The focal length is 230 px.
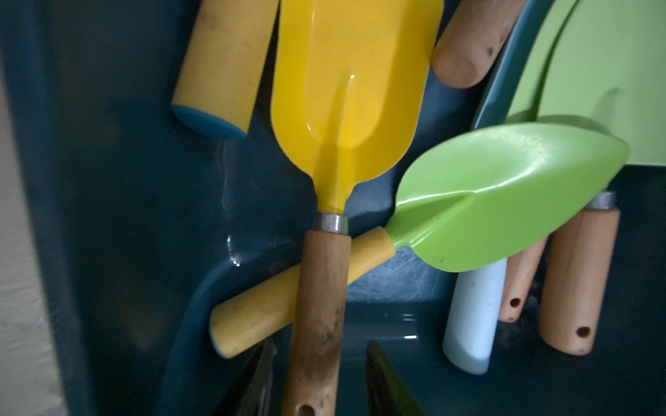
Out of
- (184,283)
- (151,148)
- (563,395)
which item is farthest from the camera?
(563,395)

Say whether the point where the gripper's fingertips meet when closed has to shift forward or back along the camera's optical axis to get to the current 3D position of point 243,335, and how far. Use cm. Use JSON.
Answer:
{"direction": "forward", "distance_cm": 2.5}

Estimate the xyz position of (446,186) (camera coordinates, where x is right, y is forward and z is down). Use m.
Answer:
(0.067, 0.126, -0.008)

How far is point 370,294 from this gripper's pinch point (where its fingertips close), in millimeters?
67

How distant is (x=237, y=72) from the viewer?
0.074 m

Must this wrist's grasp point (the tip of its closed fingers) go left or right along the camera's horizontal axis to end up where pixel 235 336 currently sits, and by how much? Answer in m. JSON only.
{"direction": "left", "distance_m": 0.045}

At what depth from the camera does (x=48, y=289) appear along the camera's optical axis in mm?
53

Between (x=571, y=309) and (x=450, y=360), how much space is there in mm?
73

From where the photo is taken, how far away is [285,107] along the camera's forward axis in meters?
0.099

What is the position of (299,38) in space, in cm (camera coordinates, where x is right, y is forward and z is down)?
(-0.9, 9.5, -6.2)

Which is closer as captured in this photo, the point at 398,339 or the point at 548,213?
the point at 548,213

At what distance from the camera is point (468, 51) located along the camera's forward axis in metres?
0.088

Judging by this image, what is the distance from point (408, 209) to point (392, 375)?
0.267ft

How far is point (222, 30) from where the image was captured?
0.071 meters

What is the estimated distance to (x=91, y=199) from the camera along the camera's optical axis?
5.7 centimetres

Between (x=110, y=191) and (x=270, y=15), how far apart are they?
7.4 cm

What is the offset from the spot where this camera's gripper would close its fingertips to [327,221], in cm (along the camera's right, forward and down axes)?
(0.2, 0.7, -4.3)

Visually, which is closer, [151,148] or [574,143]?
[151,148]

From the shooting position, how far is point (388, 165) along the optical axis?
10.9 cm

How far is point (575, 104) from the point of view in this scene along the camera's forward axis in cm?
10.7

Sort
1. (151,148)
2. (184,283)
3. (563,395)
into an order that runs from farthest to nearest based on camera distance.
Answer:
1. (563,395)
2. (184,283)
3. (151,148)

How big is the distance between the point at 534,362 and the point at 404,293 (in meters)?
0.087

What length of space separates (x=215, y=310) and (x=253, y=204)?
0.058 meters

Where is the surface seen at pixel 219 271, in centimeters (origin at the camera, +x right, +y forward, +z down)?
(-5.8, 13.0, 3.7)

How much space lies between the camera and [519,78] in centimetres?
10.4

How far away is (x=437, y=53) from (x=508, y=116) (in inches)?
1.93
